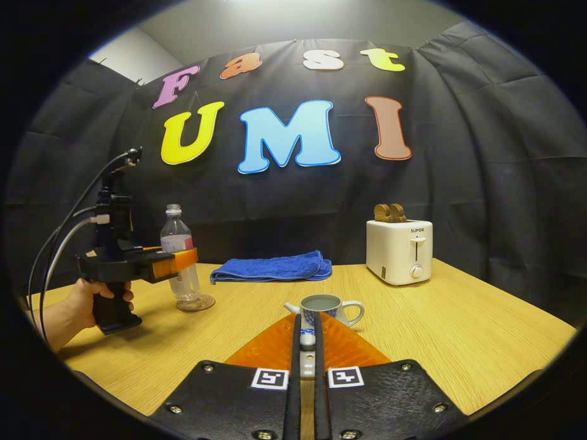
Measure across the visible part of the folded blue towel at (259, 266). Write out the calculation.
Real size: about 34.8 cm
Edge pixels: (217, 268), (331, 265)
Size in pixels = sqrt((331 - 217)^2 + (268 - 265)^2) = 114 px
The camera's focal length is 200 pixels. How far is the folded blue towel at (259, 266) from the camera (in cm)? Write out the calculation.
Distance from the camera = focal length * real size / size in pixels = 200 * 34.8 / 114 = 61.1 cm
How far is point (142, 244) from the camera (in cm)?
69.3
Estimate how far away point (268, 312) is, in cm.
35.7
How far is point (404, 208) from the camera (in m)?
0.658
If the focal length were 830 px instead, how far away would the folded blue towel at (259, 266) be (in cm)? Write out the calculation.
Distance from the camera = focal length * real size / size in pixels = 830 * 34.8 / 114 = 253.4 cm
